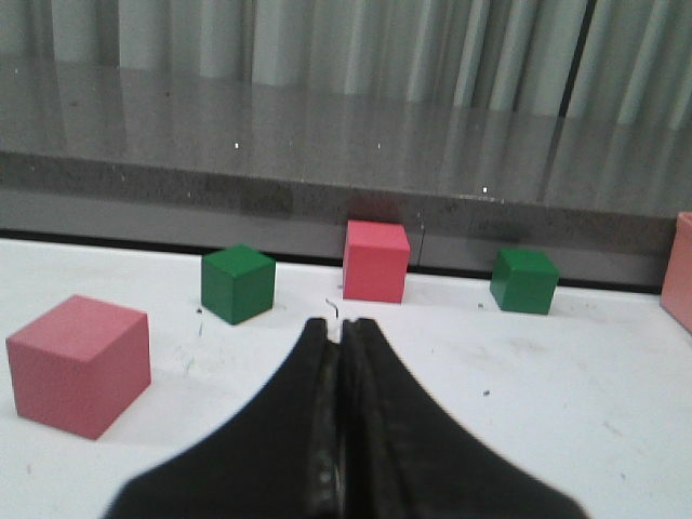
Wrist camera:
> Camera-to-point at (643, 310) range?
57.2 centimetres.
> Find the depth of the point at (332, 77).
113.4 centimetres.
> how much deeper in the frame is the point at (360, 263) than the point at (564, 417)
10.8 centimetres.
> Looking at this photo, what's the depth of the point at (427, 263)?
59.3 centimetres.
